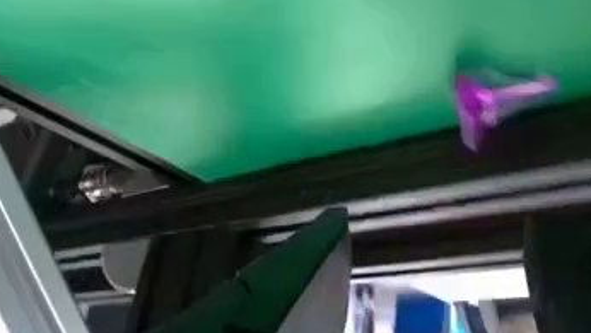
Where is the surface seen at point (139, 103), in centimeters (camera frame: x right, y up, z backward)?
(-4.1, 1.7, -15.6)

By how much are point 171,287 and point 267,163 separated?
56mm

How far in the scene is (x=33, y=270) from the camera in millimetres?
160

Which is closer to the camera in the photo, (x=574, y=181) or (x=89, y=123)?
(x=574, y=181)

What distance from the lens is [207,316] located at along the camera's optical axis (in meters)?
0.067

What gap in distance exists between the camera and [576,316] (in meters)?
0.078

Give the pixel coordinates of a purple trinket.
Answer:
(494, 99)

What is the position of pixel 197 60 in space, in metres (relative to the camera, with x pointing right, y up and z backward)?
(-0.022, 0.024, -0.131)

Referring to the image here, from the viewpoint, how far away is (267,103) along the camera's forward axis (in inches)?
5.65

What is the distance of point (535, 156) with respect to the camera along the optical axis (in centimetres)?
12.3

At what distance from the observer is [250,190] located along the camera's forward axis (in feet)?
0.608

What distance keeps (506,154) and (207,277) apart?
11.0 centimetres

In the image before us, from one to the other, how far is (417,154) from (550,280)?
63 millimetres

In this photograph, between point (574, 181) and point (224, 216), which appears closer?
point (574, 181)

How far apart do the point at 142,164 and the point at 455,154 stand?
0.379 ft

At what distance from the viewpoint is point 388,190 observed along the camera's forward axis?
0.495ft

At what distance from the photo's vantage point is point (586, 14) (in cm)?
9.2

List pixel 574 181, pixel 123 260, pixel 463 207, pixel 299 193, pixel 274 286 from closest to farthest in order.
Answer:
pixel 274 286 → pixel 574 181 → pixel 463 207 → pixel 299 193 → pixel 123 260
